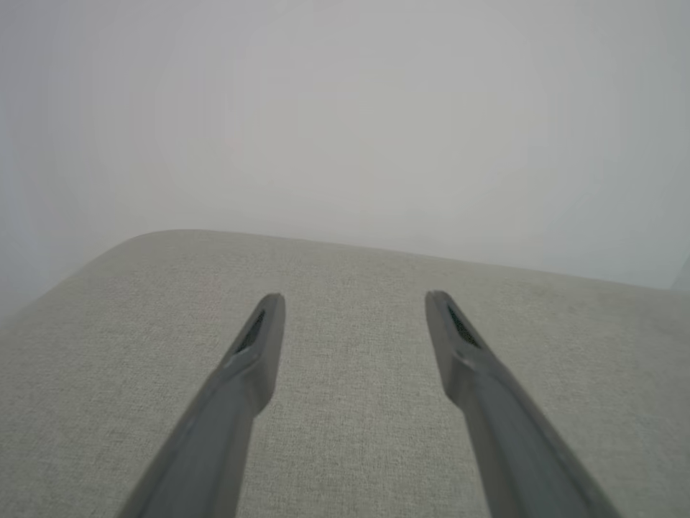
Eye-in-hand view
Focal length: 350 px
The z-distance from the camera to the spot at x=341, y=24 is 0.522 m.
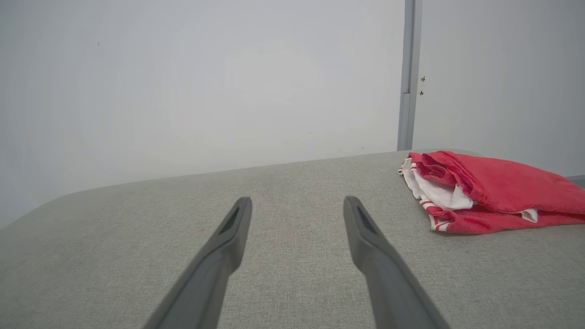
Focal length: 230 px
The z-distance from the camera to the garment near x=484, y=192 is 0.245 m.
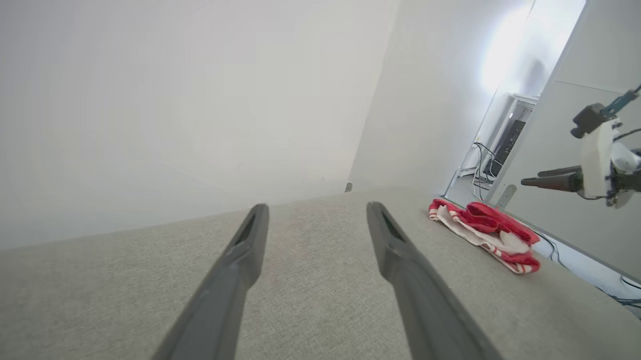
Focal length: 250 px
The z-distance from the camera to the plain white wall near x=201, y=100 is 0.393 m.
